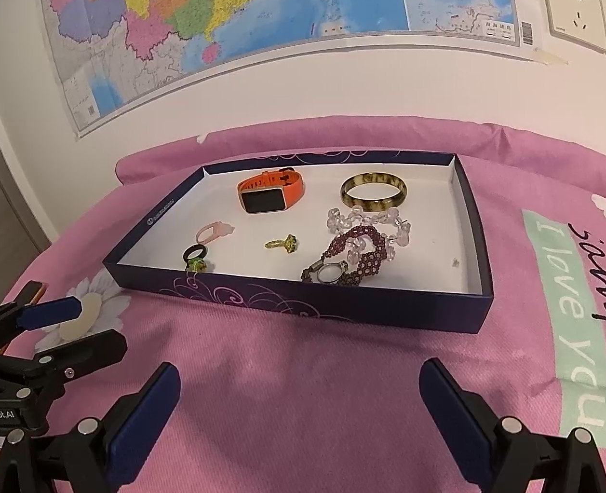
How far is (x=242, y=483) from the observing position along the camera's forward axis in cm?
10.1

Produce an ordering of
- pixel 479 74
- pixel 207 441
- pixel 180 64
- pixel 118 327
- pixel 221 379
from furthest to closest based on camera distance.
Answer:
pixel 180 64, pixel 479 74, pixel 118 327, pixel 221 379, pixel 207 441

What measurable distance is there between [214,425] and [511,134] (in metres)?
0.402

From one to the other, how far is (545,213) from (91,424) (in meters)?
0.326

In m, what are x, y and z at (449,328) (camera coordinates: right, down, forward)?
(0.080, 0.042, 0.142)

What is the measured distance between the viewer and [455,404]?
72mm

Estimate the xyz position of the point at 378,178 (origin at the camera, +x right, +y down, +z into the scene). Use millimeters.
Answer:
(75, -70, 285)

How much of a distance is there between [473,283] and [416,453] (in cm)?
10.8

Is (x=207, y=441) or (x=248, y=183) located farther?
(x=248, y=183)

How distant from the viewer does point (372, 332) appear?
15.7cm

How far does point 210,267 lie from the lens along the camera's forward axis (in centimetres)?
23.2

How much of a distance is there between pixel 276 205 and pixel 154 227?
5.20 inches

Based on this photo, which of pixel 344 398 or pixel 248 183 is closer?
pixel 344 398

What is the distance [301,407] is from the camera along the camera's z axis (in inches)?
5.11

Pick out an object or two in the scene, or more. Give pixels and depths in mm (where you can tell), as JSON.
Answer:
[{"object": "dark blue tray", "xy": [306, 303], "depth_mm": 165}, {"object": "gold ring", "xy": [282, 243]}, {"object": "mottled bangle", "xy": [374, 190]}, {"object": "pink ring", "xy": [215, 232]}, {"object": "clear bead bracelet", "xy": [369, 221]}, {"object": "purple bead bracelet", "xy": [359, 255]}]

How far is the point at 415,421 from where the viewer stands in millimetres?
111

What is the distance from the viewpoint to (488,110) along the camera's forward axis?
28.0 centimetres

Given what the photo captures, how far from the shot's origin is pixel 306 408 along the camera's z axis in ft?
0.423
